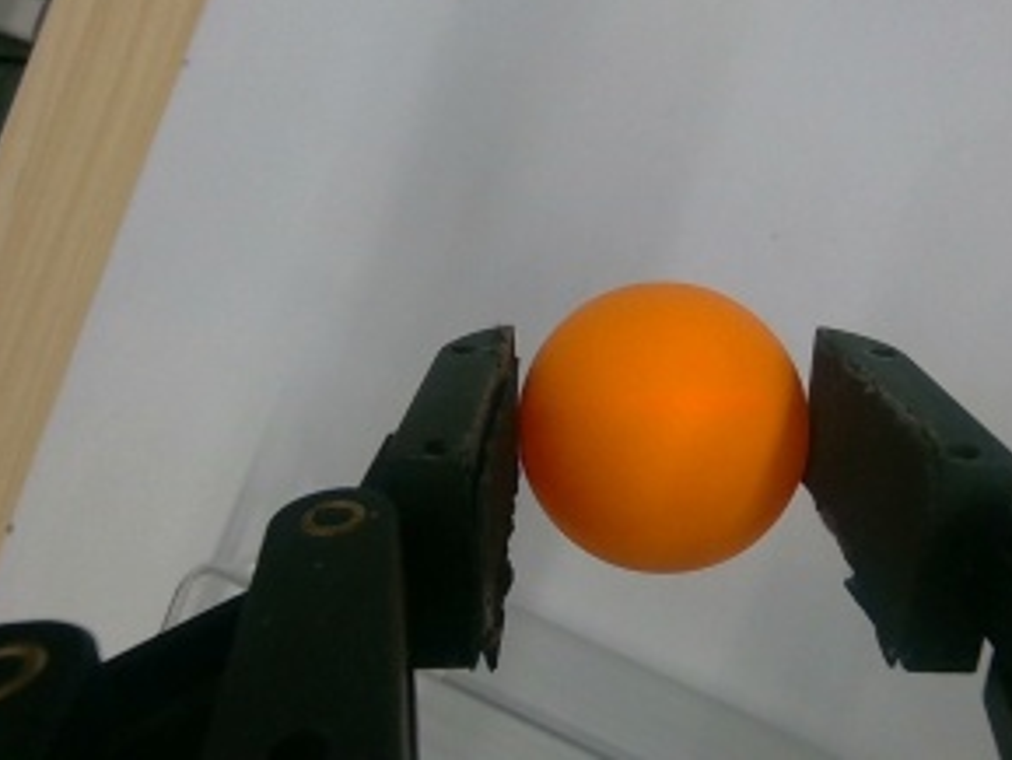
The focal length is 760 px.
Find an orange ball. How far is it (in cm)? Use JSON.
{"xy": [663, 397], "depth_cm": 8.0}
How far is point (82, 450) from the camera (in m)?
0.303
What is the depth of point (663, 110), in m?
0.271
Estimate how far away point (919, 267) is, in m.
0.252
